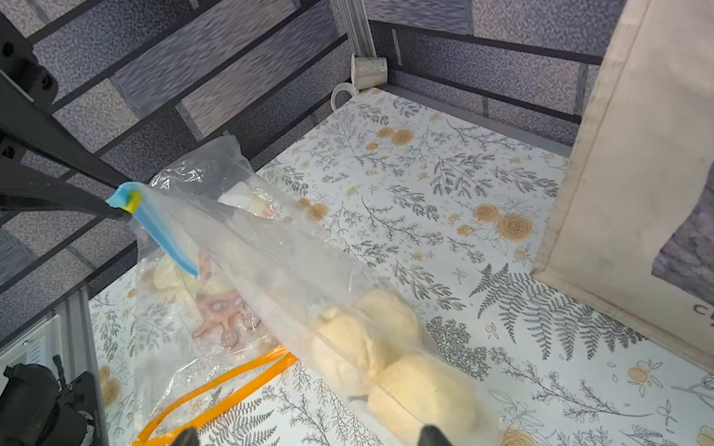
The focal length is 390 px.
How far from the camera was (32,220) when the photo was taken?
59.7 cm

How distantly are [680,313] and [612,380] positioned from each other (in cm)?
7.9

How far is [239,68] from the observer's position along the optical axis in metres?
0.717

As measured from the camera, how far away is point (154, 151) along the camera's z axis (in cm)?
67.8

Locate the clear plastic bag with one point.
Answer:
(285, 274)

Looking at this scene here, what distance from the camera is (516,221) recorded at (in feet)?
1.747

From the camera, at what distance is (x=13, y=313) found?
0.636 meters

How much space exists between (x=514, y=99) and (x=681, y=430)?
1.477 feet

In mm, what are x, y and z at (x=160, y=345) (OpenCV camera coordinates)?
(-300, 174, 550)

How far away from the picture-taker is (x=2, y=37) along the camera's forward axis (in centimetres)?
14.2

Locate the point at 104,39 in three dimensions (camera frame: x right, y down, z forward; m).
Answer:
(-0.397, -0.269, 0.560)

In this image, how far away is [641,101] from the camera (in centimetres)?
31.2

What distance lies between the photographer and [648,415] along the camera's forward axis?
370 mm

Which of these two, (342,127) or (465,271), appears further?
(342,127)

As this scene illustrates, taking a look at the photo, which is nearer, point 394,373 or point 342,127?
point 394,373

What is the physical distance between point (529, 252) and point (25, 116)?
19.65 inches

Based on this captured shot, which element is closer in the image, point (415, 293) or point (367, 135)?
point (415, 293)

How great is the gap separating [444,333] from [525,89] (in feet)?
1.243
